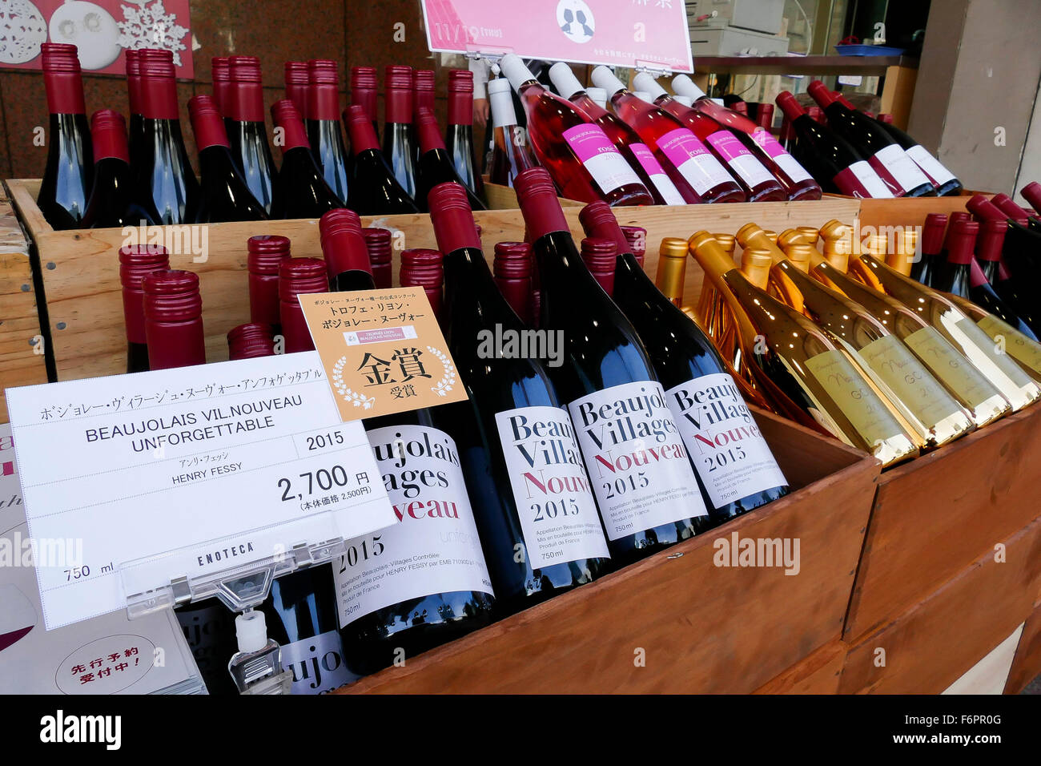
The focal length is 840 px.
- the red wine bottle near (420, 526) grasp width: 74 millimeters
- the price sign card near (382, 350) grasp width: 85 millimeters
- far object the price sign card near (382, 350) vs the pink wine label near (693, 160): the pink wine label
- point-to-point distance the pink wine label near (693, 160)–the red wine bottle near (420, 526): 602 millimeters
